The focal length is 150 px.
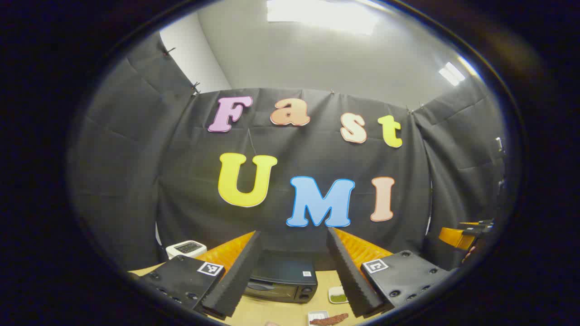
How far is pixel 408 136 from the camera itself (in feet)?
2.698

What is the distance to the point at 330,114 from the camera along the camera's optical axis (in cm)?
87.4

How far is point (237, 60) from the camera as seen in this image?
1.608 metres

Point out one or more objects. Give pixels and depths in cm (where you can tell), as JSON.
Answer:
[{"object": "electric oven", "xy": [282, 281]}, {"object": "pale wooden table", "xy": [281, 313]}, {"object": "small dish", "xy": [337, 295]}, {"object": "small white tray", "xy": [318, 316]}, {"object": "white toaster", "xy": [186, 248], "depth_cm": 45.5}]

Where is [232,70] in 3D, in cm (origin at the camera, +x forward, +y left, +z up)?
(182.8, 99.1, 185.5)

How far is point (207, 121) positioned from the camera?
874mm

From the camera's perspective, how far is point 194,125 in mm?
861

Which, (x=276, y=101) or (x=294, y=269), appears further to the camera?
(x=276, y=101)

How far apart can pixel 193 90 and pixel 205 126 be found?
588 mm

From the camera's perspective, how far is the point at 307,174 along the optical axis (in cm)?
78.6

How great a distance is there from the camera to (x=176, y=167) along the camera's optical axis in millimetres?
777

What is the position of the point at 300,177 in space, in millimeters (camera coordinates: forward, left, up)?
(778, -53, -73)

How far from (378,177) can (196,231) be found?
3.980 feet

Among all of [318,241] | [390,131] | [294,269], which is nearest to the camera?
[294,269]

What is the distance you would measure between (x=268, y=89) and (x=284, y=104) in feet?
0.722

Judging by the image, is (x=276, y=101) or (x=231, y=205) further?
(x=276, y=101)

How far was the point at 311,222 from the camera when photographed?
72.2 cm

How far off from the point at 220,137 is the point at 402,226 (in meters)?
1.363
